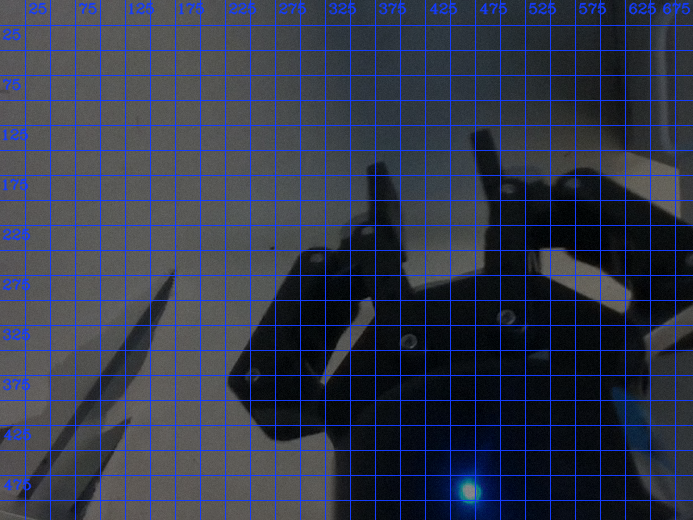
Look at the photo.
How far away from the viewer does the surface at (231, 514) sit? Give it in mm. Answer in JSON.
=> {"result_mm": 569}
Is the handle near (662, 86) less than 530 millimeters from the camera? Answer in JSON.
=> {"result": true}
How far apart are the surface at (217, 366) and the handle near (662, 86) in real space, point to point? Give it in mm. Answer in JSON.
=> {"result_mm": 354}
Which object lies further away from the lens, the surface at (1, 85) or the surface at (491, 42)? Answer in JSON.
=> {"result": "surface at (491, 42)"}
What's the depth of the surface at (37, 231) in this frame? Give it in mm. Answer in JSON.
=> {"result_mm": 422}
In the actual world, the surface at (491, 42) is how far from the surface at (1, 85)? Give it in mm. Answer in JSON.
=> {"result_mm": 328}
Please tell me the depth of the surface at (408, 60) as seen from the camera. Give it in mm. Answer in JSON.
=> {"result_mm": 482}
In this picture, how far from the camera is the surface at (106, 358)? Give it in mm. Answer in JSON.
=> {"result_mm": 471}
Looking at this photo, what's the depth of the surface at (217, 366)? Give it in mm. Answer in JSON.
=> {"result_mm": 509}
